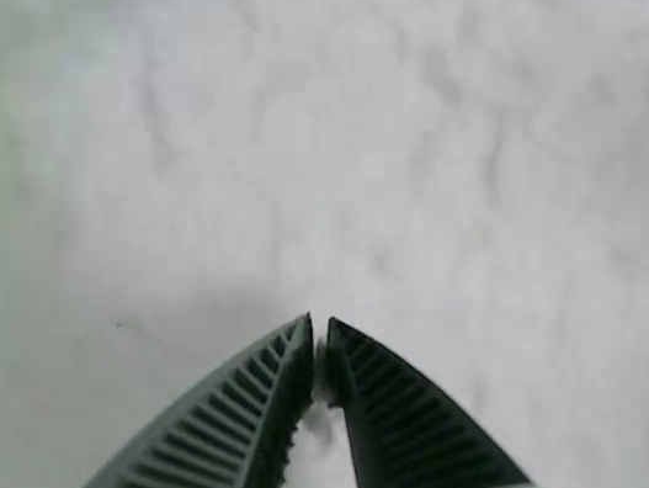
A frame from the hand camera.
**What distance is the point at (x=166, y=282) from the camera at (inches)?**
5.7 in

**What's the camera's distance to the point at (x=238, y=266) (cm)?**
14.3 cm

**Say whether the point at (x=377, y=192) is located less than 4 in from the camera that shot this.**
nope

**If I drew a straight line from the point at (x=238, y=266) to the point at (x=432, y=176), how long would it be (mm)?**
56 mm

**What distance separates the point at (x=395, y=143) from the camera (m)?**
0.147 m

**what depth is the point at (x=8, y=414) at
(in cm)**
14.0 cm

